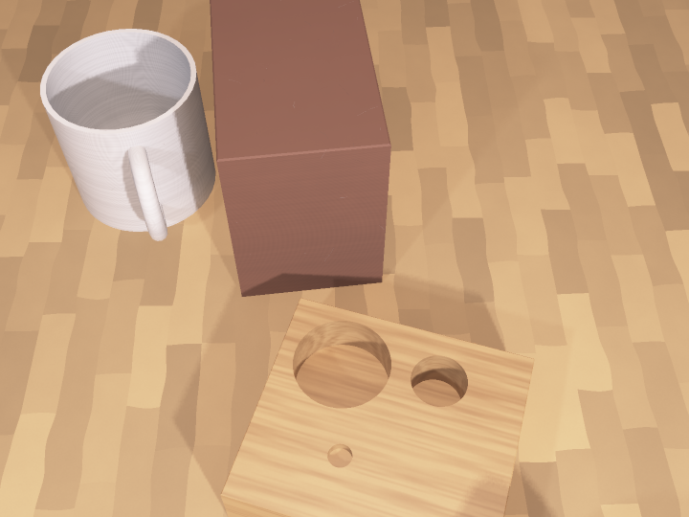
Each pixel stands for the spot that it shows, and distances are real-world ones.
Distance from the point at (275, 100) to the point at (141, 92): 153 millimetres
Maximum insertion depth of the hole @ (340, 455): 5 millimetres
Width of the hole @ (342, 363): 49 millimetres
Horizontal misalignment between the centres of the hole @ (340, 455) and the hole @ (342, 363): 48 millimetres
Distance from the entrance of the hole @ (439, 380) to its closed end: 26 millimetres
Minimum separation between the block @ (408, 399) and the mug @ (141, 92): 85 millimetres
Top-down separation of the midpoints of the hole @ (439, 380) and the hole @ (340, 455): 62 millimetres
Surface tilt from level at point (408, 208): 0°
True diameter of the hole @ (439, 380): 28 millimetres
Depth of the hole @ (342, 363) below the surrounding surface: 25 millimetres
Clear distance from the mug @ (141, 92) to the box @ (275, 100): 12 millimetres
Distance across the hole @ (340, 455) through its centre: 12 millimetres
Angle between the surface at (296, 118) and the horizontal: 0°
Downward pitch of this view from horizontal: 54°
